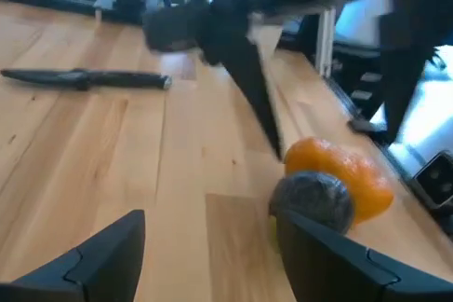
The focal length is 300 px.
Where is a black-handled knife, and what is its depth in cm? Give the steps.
Pixel: (78, 79)
Opposite edges: (17, 79), (170, 79)
Span in the image = 170 - 17 = 153 px
Actual span ~ 18.2 cm
Distance from the camera = focal length * actual span / span in the image = 300 * 18.2 / 153 = 35.7 cm
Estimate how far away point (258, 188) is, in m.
0.287
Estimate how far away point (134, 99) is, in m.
0.369
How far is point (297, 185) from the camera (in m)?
0.216
